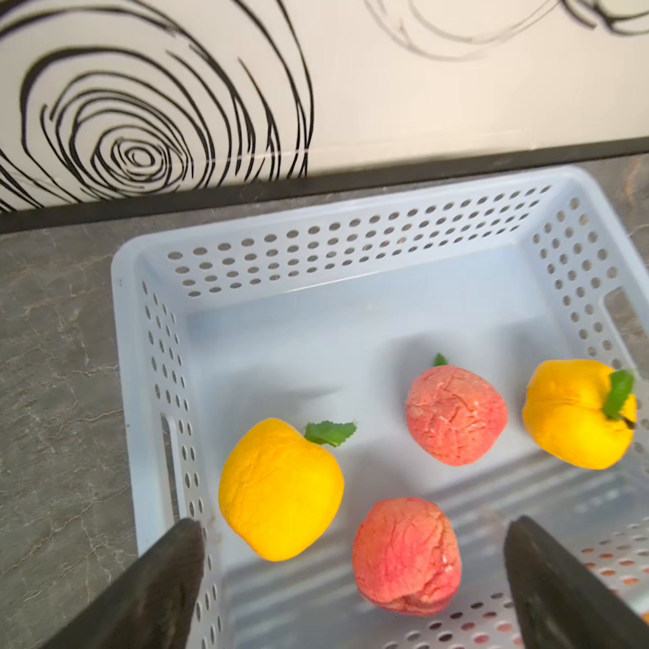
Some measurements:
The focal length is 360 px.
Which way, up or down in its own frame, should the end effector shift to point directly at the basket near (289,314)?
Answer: down
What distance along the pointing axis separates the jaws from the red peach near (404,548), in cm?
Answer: 6.4cm
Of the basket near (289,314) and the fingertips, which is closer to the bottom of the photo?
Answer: the fingertips
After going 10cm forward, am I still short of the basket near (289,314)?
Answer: yes
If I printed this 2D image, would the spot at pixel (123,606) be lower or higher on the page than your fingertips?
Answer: lower
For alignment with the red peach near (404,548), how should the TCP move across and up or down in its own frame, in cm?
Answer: right by 2.9cm and down by 10.3cm
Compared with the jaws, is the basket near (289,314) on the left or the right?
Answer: left
